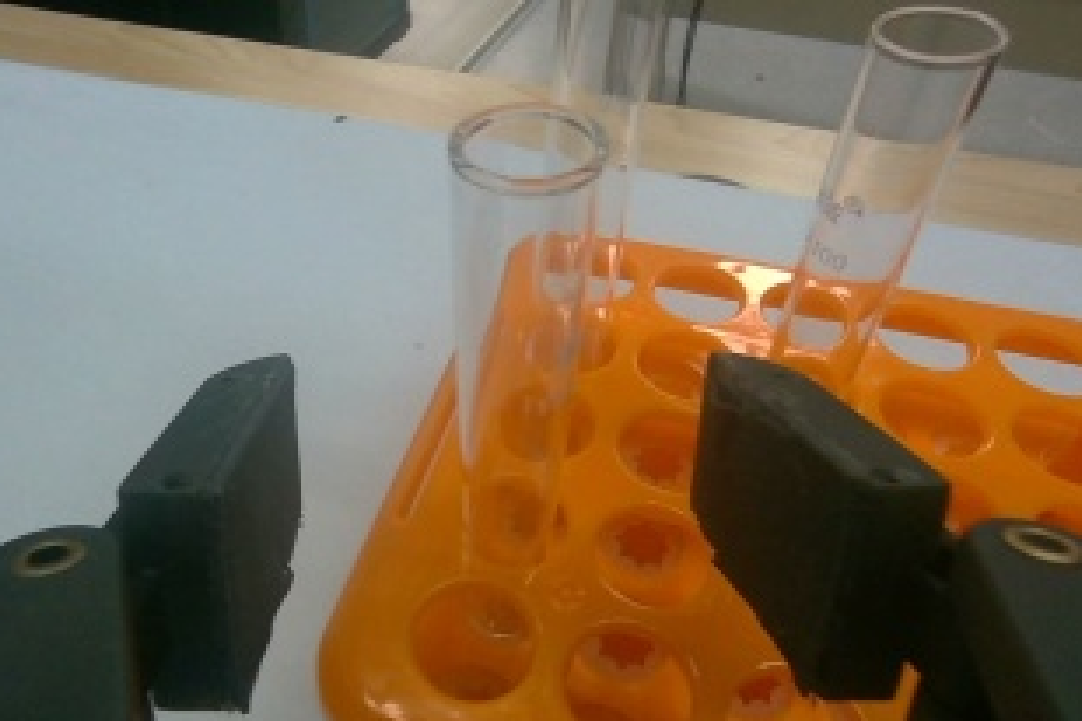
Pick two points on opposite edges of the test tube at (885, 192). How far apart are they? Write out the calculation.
Real size ≈ 1.5 cm
Edges: (828, 166), (927, 211)
Apparent size = √((927 − 828)² + (211 − 166)²) = 109 px
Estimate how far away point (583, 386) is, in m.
0.145
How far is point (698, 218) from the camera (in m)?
0.266
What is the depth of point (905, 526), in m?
0.068
